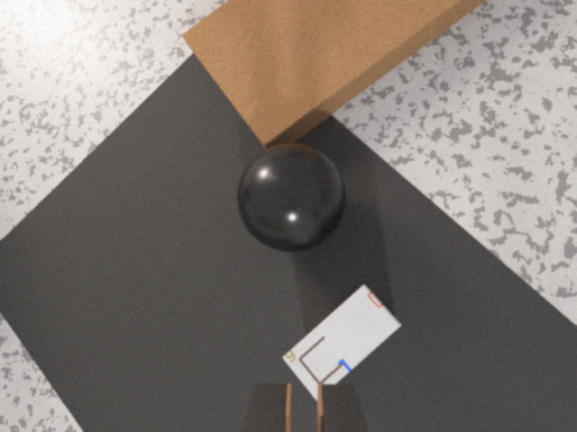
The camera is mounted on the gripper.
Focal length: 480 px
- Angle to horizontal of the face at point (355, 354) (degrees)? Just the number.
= 0
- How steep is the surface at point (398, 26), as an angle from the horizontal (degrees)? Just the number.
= 0
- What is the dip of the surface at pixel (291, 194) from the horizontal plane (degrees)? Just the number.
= 16
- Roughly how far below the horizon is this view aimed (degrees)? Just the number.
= 73
